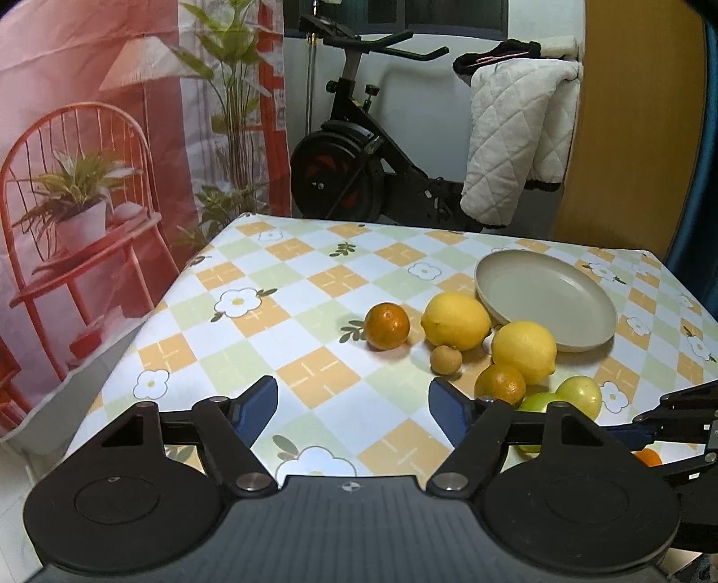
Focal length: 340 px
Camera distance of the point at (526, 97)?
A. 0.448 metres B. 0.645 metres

B.

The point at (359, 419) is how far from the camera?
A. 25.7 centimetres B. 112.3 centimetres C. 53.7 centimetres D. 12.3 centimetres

A.

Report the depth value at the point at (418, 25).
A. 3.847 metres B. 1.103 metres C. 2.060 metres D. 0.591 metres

B.

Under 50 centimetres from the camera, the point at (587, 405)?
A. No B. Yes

B.

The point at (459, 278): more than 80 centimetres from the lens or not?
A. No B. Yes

A.

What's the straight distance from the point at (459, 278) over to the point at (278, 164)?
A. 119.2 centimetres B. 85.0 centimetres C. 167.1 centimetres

B.

